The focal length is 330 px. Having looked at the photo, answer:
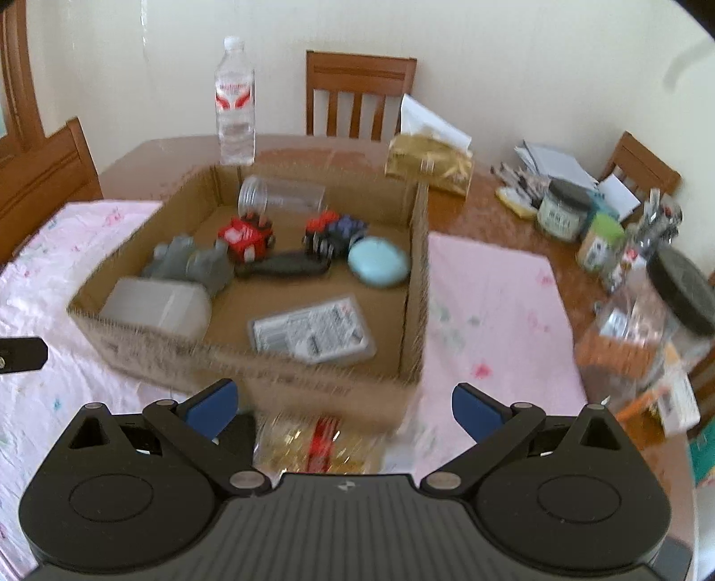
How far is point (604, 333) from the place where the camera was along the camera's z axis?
0.829 ft

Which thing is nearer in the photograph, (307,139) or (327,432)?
(327,432)

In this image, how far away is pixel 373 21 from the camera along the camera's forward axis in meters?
0.83

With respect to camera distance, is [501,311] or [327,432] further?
[501,311]

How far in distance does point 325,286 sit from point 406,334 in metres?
0.09

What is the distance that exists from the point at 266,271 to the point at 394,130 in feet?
3.44

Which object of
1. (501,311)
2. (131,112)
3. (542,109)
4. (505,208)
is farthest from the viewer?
(131,112)

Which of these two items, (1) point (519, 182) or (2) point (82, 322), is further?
(1) point (519, 182)

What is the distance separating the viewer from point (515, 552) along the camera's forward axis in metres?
0.04

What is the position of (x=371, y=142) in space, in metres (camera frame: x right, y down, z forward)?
(0.049, -0.320, 0.591)

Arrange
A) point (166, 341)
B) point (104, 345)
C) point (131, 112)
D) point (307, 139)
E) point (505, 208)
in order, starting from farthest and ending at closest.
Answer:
1. point (131, 112)
2. point (307, 139)
3. point (505, 208)
4. point (104, 345)
5. point (166, 341)

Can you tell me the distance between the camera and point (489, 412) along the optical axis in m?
0.10

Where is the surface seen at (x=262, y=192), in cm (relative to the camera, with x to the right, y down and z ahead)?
(-8.8, -12.1, 32.8)

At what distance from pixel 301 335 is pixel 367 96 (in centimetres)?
109.8

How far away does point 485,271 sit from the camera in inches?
13.67

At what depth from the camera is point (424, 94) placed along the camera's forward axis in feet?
3.34

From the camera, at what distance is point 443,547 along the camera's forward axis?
0.04m

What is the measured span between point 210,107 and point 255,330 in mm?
1305

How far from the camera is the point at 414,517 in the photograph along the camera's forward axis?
4.6 centimetres

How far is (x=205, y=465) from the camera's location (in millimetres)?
59

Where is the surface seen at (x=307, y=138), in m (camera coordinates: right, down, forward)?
(-0.076, -0.330, 0.590)

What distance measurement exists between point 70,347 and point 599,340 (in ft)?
1.70

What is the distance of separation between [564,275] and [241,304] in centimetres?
38.1
